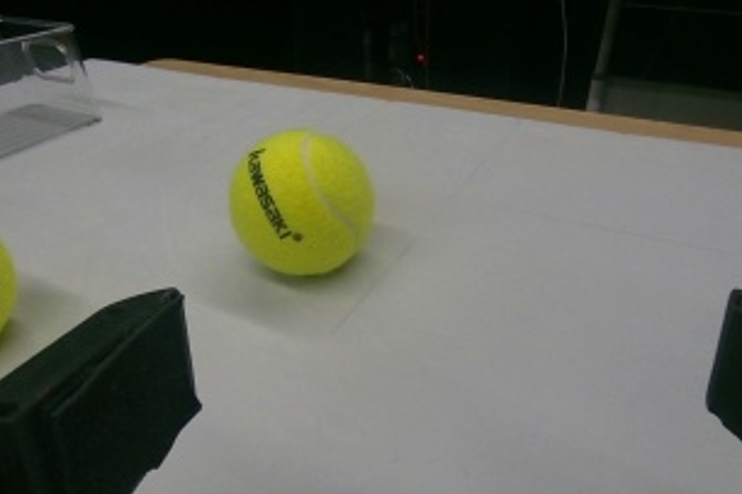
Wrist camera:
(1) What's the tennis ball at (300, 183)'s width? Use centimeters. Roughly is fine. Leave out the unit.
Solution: 6
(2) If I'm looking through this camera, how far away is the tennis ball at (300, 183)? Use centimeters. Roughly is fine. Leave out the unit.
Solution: 21
